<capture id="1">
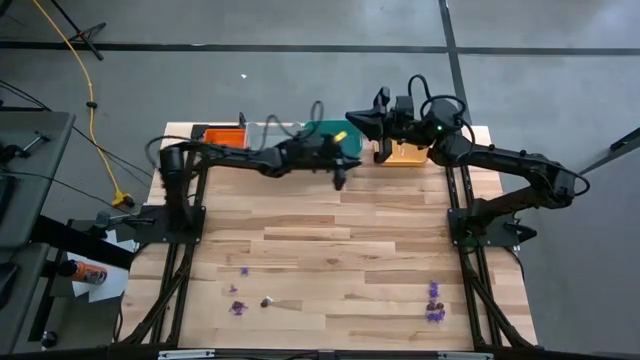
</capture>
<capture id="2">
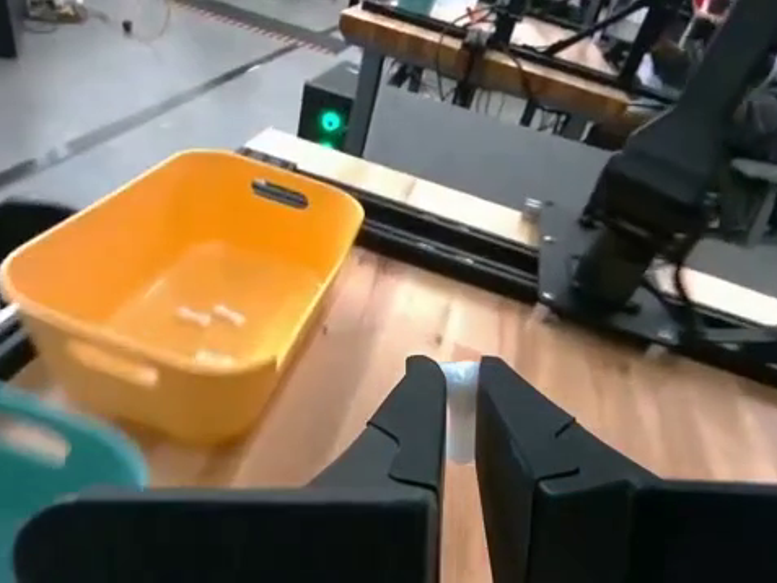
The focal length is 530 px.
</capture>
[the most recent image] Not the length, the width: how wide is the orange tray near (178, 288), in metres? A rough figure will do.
About 0.15 metres.

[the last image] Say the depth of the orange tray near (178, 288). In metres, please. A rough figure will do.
About 0.38 metres.

